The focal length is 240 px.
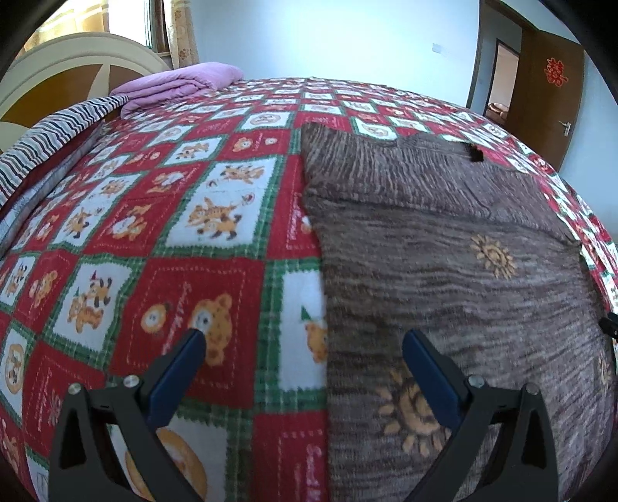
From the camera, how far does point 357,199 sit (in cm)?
18.7

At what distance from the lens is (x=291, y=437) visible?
0.287ft

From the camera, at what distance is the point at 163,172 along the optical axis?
251 millimetres

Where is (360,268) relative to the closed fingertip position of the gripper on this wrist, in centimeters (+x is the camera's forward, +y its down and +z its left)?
(1.5, -3.2, -3.7)

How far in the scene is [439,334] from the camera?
4.58 inches

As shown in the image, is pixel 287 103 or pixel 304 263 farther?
pixel 287 103

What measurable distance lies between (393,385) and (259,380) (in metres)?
0.067

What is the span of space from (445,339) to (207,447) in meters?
0.140

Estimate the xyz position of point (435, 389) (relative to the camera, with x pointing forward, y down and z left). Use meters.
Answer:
(0.070, 0.048, -0.050)

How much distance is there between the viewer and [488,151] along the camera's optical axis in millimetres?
353

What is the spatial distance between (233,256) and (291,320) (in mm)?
62

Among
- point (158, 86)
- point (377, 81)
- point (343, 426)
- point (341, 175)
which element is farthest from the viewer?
point (377, 81)

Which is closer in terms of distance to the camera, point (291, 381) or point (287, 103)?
point (291, 381)

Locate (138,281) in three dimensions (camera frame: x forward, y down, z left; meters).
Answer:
(0.139, 0.013, 0.117)

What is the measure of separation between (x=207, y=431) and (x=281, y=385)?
0.045 metres

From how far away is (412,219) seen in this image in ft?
0.603

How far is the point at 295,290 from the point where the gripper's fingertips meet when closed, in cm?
2.1

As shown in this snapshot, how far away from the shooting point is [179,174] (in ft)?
0.796

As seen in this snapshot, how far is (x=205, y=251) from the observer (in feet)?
0.520

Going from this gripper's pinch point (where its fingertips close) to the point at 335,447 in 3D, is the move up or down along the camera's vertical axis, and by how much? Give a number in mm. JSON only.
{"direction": "down", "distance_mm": 49}

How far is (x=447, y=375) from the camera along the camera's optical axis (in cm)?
6.6

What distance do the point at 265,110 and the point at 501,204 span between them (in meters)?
0.427

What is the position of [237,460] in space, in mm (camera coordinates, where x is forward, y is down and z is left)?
(78, 91, 30)

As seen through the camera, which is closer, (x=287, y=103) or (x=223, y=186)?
(x=223, y=186)

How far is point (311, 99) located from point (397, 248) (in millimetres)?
529

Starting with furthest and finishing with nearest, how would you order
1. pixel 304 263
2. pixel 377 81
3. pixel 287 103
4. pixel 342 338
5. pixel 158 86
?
1. pixel 377 81
2. pixel 158 86
3. pixel 287 103
4. pixel 304 263
5. pixel 342 338

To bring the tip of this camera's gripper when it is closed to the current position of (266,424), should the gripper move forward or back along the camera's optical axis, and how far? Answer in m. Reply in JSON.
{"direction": "back", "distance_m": 0.039}
